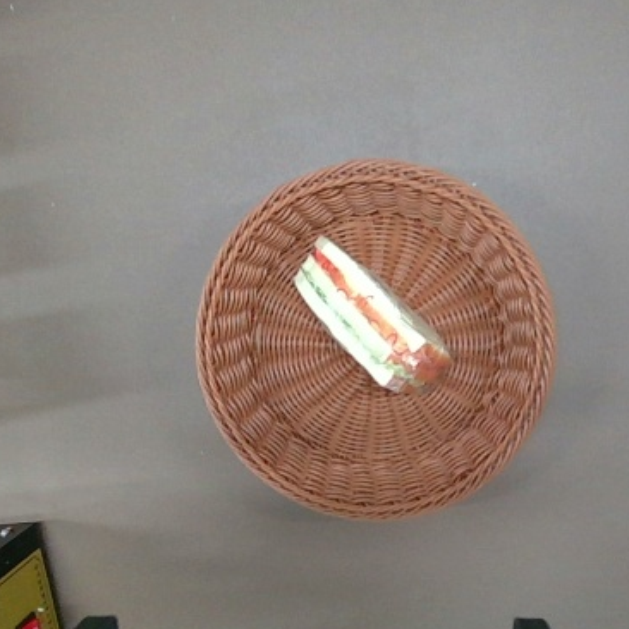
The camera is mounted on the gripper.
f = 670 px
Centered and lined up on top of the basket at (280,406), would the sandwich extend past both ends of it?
no
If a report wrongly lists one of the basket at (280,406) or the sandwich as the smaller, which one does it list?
the basket
